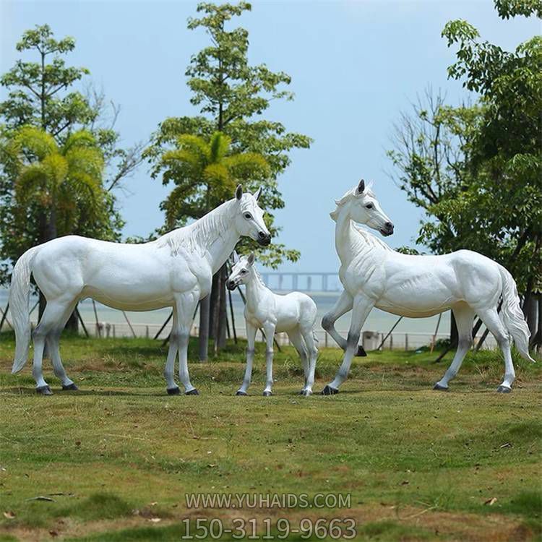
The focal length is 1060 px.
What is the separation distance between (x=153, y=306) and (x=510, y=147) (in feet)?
29.0

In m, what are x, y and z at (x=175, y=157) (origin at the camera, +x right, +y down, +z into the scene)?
(-2.02, -2.41, 22.41)

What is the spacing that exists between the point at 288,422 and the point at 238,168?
12.8m

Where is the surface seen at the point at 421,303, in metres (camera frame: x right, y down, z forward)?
(1.94, 0.41, 13.62)

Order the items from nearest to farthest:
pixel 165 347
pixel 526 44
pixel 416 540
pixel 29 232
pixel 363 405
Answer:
pixel 416 540, pixel 363 405, pixel 526 44, pixel 165 347, pixel 29 232

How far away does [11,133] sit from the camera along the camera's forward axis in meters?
27.2

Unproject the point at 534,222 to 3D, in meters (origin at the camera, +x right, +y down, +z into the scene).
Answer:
(4.77, -0.87, 19.17)

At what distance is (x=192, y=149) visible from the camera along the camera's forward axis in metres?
22.7

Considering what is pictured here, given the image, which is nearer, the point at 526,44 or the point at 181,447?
the point at 181,447

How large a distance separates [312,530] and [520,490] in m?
1.98

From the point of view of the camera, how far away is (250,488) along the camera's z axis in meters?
8.60

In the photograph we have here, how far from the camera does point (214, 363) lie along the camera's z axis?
18.5m

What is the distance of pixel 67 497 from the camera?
827cm

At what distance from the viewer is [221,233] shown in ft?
43.5

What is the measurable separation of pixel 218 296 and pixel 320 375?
375 inches

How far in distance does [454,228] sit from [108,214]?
14156 millimetres

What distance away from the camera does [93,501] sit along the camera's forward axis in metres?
7.93

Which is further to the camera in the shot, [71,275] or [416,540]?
[71,275]

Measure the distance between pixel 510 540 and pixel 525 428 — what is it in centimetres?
355

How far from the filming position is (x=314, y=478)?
8961mm

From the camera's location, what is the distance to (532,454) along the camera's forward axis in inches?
388

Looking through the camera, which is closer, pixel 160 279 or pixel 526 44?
pixel 160 279

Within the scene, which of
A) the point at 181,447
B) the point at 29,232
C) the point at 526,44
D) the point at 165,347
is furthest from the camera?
the point at 29,232
